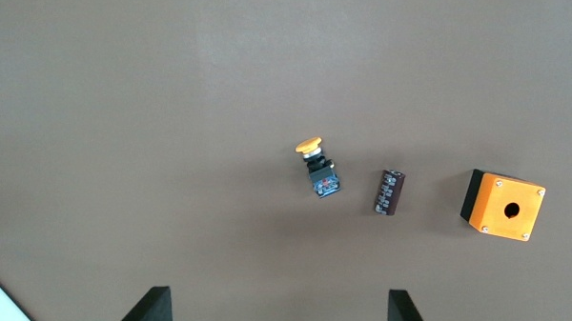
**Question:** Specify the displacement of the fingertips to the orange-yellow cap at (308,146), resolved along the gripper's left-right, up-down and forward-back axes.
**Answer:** Head 15 mm to the right, 45 mm up and 346 mm forward.

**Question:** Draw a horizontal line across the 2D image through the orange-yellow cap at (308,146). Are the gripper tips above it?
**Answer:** No.

